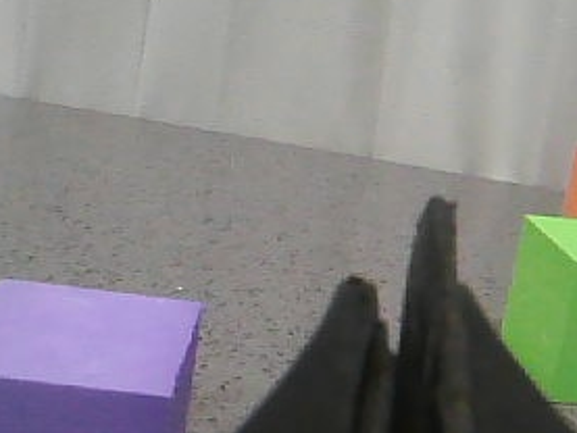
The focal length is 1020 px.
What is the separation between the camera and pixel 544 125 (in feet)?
2.52

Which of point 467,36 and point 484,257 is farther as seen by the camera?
point 467,36

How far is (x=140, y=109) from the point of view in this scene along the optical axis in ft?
2.63

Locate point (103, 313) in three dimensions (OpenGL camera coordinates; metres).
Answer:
(-0.052, -0.027, -0.305)

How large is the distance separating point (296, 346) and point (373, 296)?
0.33 m

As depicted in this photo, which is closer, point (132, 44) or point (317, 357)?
point (317, 357)

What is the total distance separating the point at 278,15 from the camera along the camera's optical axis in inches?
30.37

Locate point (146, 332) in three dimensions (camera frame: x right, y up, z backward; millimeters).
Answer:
(-39, -32, -297)

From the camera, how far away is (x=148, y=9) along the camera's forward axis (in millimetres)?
784

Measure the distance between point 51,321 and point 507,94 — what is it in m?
0.54

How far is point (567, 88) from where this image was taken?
2.482 ft

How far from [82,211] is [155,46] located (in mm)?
248

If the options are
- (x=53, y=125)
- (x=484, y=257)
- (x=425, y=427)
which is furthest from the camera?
(x=53, y=125)

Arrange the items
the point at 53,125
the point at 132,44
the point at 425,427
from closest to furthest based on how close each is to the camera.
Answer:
the point at 425,427 → the point at 53,125 → the point at 132,44

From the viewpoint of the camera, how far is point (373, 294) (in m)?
0.12

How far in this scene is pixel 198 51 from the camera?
785 millimetres

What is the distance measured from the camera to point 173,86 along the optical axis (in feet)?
2.61

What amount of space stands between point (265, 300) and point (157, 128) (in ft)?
1.06

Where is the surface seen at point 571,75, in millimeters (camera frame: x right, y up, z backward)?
(215, 106, -753)

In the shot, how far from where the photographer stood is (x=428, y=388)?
0.10m

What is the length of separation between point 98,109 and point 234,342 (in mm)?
411

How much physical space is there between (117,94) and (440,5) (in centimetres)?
25.7
